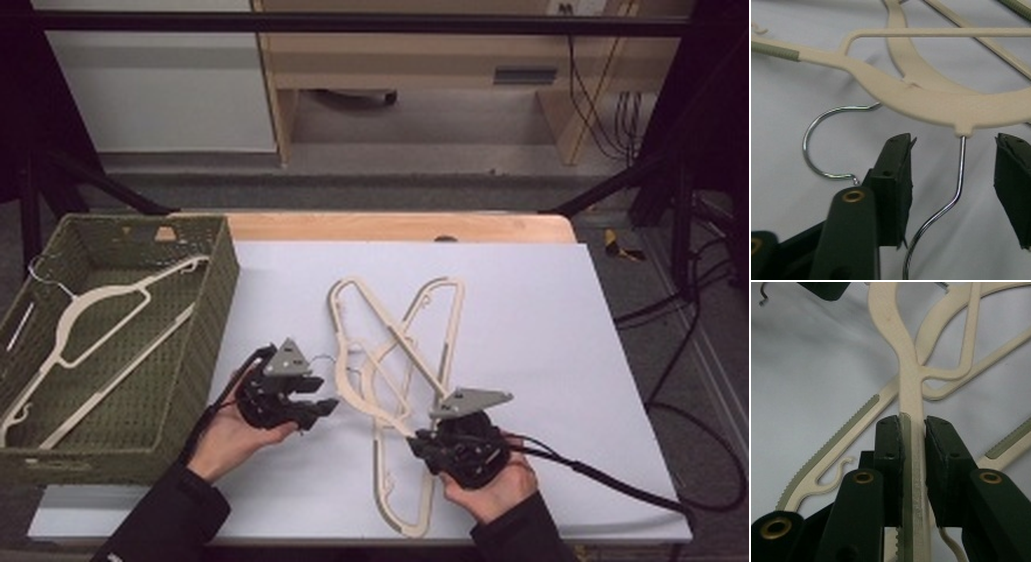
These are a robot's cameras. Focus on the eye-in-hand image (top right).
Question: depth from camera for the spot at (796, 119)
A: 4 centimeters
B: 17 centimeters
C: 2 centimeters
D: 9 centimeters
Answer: B

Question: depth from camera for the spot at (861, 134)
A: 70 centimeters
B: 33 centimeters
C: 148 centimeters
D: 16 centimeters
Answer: D

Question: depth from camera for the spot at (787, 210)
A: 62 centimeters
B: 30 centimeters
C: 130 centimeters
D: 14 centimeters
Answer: D

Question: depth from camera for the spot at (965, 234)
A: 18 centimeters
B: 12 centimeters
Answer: B

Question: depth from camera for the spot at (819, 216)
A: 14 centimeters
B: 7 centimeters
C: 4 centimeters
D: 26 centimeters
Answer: A

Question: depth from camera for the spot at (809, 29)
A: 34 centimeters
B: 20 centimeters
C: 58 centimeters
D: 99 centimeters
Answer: B

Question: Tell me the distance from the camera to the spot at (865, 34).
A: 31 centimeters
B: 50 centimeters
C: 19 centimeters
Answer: C

